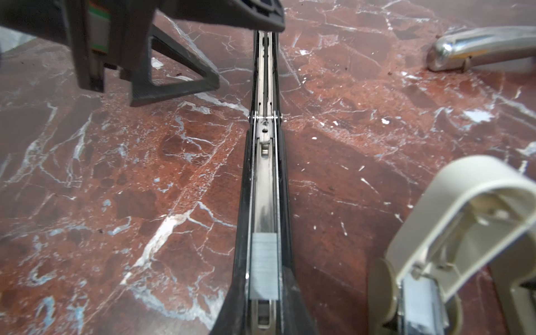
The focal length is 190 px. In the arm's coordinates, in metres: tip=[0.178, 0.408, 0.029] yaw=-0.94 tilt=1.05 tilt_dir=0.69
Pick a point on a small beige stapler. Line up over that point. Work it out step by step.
Small beige stapler: at (452, 232)
Spot straight below the gripper: (262, 280)
Gap right in the image ≈ 0.080 m
Gap up in the image ≈ 0.012 m
Image right, in the arm's axes = (cos(yaw), sin(yaw)) = (cos(-0.94), sin(-0.94)) = (0.590, -0.808)
Image up, in the arm's axes = (-sin(yaw), cos(yaw)) = (0.808, 0.590)
Move = gap right · image right + gap up · image up = 0.080 · (0.590, -0.808) + 0.012 · (0.808, 0.590) = (0.057, -0.058) m
Goal = tip + move = (0.178, 0.408) + (0.057, -0.058) = (0.235, 0.350) m
Distance to move = √(0.057² + (-0.058)²) = 0.081 m
Lined up before the move (within 0.02 m)? 0.081 ≥ 0.02, so no
